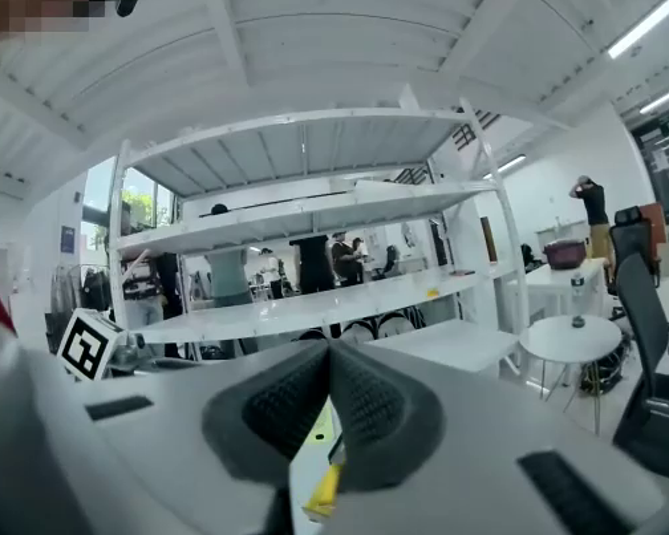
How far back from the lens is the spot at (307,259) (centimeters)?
Approximately 218.0 centimeters.
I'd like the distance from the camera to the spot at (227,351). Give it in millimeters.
The depth is 1704 millimeters.
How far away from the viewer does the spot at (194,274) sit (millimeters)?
Around 2206 millimeters.
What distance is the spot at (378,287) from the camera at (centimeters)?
About 111.5 centimeters from the camera.
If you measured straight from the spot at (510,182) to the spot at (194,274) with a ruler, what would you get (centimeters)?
Around 678.6 centimeters, point to point.
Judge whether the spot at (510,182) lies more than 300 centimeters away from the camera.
yes
